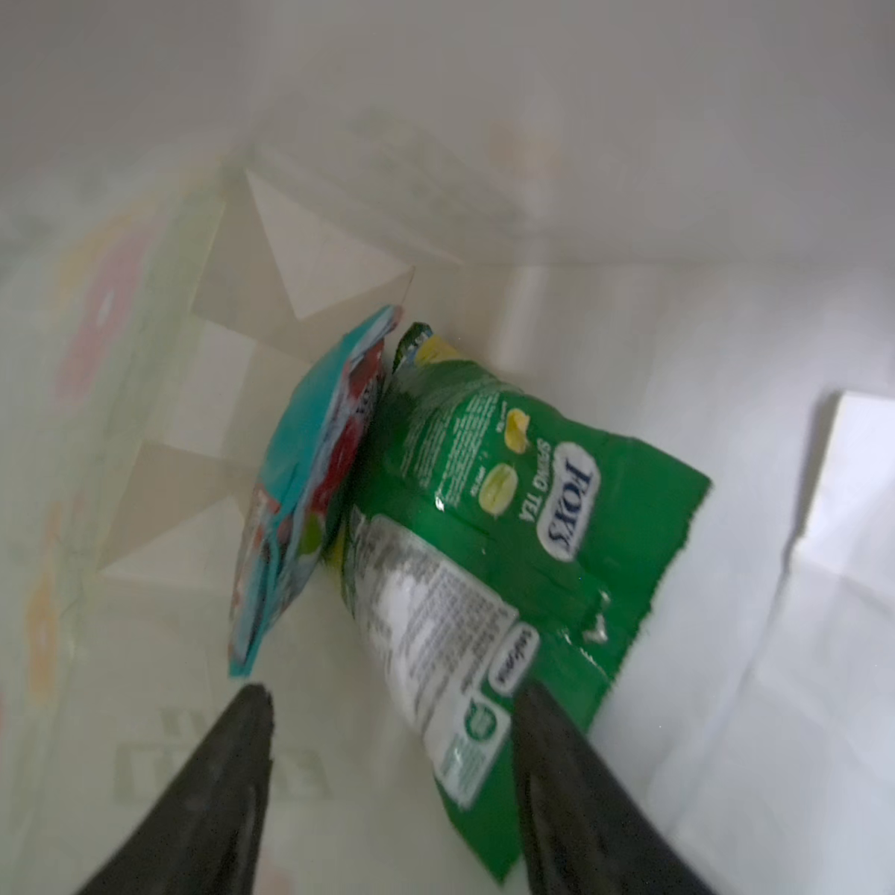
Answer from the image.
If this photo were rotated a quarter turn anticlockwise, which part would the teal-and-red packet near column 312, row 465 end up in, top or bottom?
bottom

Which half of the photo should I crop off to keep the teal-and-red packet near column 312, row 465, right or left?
right

